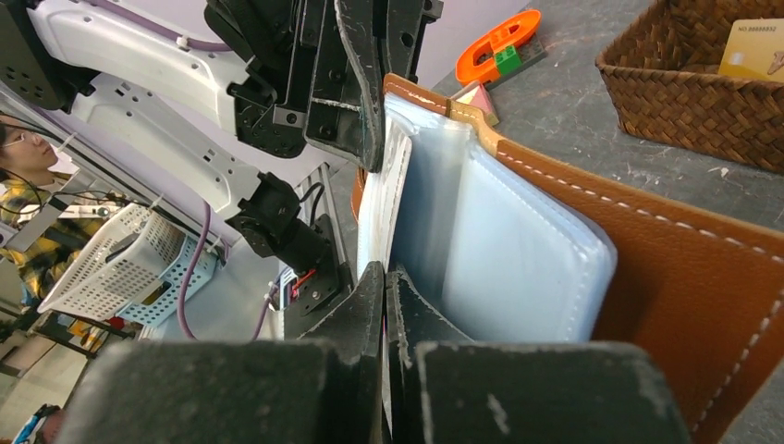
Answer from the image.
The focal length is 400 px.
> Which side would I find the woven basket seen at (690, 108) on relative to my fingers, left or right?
Right.
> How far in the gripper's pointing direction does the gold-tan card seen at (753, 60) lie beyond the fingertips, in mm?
208 mm.
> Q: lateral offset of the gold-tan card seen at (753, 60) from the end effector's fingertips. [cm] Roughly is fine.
Right by 28 cm.
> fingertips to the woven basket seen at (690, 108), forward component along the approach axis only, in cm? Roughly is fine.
16 cm.
